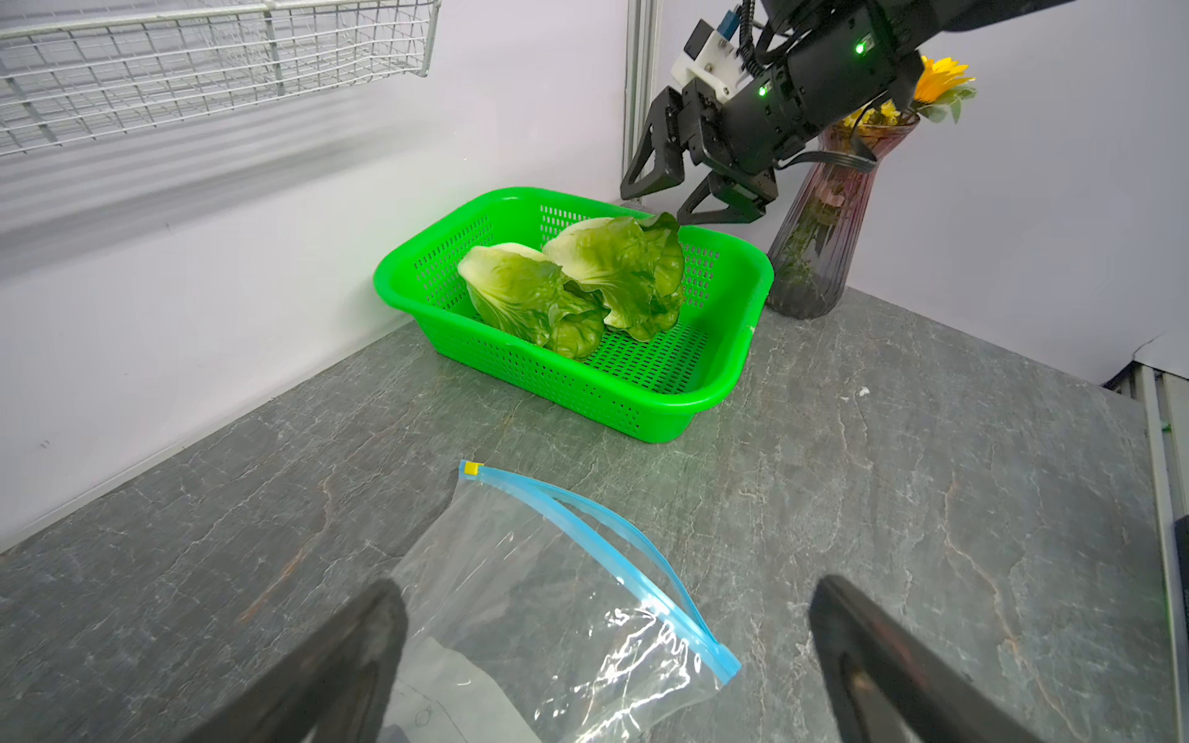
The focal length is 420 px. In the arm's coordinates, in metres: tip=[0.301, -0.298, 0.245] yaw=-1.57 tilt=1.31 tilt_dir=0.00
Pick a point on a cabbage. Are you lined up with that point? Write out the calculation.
Cabbage: pixel (522, 298)
Spot straight below the gripper: below the image
Gap right in the image: about -0.077 m
Gap up in the image: about 0.308 m
Image right, in the arm's axes = (cos(yaw), sin(yaw)) = (cos(-1.57), sin(-1.57)) = (0.001, -1.000)
Image up, in the arm's axes = (-sin(yaw), cos(yaw)) = (1.000, 0.001)
Move = gap right * image right + gap up * image up = -0.077 * (0.001, -1.000) + 0.308 * (1.000, 0.001) = (0.308, 0.077) m
New position = tip + move = (0.301, -0.298) + (0.308, 0.077) = (0.609, -0.221) m
Distance to move = sqrt(0.308^2 + 0.077^2) = 0.317 m
Lined up (within 0.02 m)? 0.317 >= 0.02, so no
